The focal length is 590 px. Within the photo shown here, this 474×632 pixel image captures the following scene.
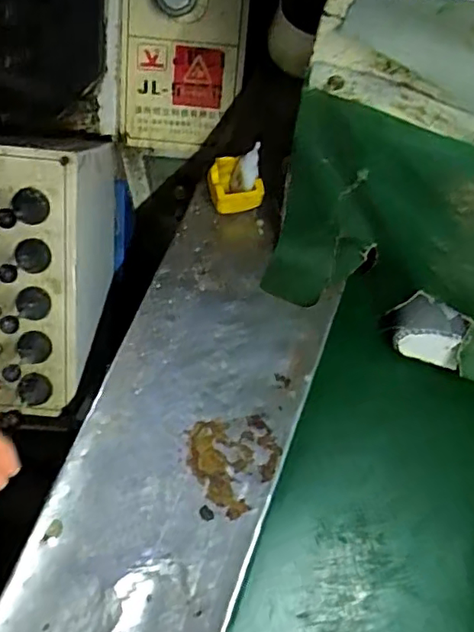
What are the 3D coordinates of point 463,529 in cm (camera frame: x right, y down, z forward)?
(26.1, 24.5, 67.9)

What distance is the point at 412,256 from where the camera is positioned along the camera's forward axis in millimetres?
644

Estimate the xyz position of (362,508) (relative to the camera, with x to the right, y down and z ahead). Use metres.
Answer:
(0.146, 0.224, 0.686)

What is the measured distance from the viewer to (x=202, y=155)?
34.75 inches

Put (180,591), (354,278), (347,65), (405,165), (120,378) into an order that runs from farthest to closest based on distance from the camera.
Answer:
(354,278) > (120,378) > (180,591) > (405,165) > (347,65)

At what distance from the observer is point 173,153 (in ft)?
2.927

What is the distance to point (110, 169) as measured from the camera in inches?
32.53

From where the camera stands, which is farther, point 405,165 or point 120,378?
point 120,378

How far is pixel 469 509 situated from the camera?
68.4cm

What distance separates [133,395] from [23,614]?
0.248 meters

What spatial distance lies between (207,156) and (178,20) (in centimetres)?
18.7

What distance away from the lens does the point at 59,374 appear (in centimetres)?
74.5

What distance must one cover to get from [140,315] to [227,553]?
286mm

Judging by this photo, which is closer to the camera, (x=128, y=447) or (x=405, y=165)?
(x=405, y=165)

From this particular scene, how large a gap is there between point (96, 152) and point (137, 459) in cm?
38.8

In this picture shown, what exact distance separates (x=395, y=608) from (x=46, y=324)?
1.708 feet

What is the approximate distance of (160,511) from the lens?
2.106ft

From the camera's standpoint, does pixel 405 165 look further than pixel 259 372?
No

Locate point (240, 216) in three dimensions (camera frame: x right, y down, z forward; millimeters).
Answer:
(4, -128, 755)

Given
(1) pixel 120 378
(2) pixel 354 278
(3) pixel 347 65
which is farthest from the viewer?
(2) pixel 354 278

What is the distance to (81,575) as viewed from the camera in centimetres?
62.0

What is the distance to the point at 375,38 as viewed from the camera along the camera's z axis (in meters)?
0.451

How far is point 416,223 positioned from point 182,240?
298 mm
